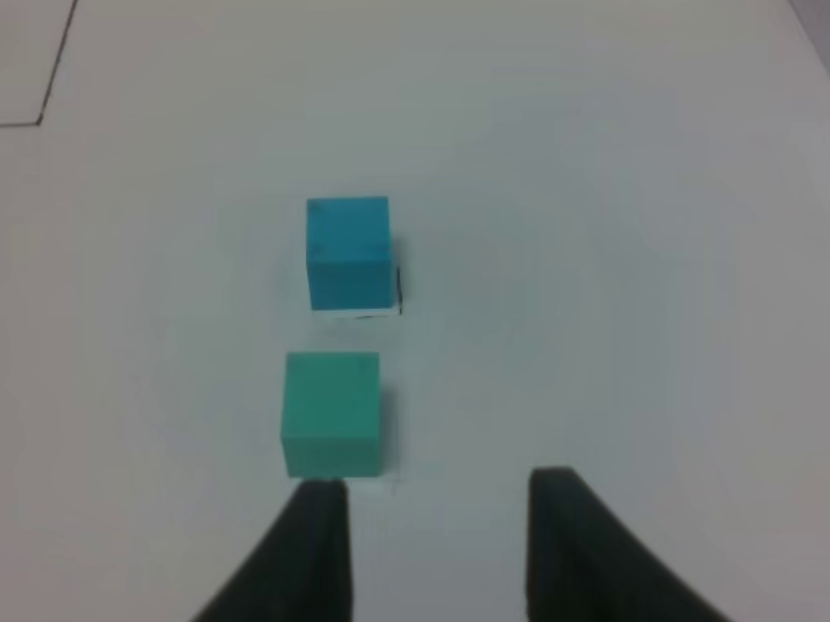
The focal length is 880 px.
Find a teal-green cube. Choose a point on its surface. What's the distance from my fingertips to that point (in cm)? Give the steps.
Where the fingertips would meet: at (419, 514), depth ≈ 12.0 cm
Teal-green cube: at (329, 410), depth ≈ 36.3 cm
Forward = object depth - fingertip depth = 36.3 - 12.0 = 24.3 cm
Right of the fingertips ≈ -3.2 cm
Down from the fingertips ≈ 1.8 cm
Distance = √(forward² + right² + down²) = √(24.3² + (-3.2)² + 1.8²) = 24.6 cm
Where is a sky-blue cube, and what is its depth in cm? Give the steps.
Pixel: (348, 250)
Opposite edges: (349, 199), (353, 311)
Size in the image = √((353 - 349)² + (311 - 199)²) = 112 px
True size ≈ 5.6 cm
Depth = focal length × true size / size in the image = 880 × 5.6 / 112 = 44.0 cm
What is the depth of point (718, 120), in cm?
53.8
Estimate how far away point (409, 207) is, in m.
0.488
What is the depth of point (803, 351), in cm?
43.5
